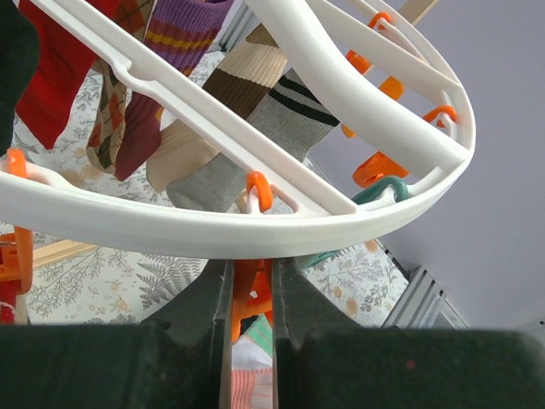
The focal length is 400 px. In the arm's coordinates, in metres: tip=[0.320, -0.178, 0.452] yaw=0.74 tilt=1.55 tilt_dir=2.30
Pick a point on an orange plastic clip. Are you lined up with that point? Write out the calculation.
Orange plastic clip: pixel (246, 307)
Going straight down, the gripper lands at: (255, 245)
Gap right in the image ≈ -0.004 m
Gap up in the image ≈ -0.026 m
Image right, in the arm's axes = (cos(yaw), sin(yaw)) = (cos(0.74), sin(0.74)) = (0.738, 0.674)
Image up, in the arm's axes = (-sin(yaw), cos(yaw)) = (-0.674, 0.738)
Move = gap right × image right + gap up × image up = -0.004 × (0.738, 0.674) + (-0.026) × (-0.674, 0.738) = (0.015, -0.022) m
Target = tip + move = (0.320, -0.178) + (0.015, -0.022) = (0.335, -0.200) m
Distance to move = √(0.015² + (-0.022)²) = 0.027 m
Lined up (within 0.02 m)? 0.027 ≥ 0.02, so no
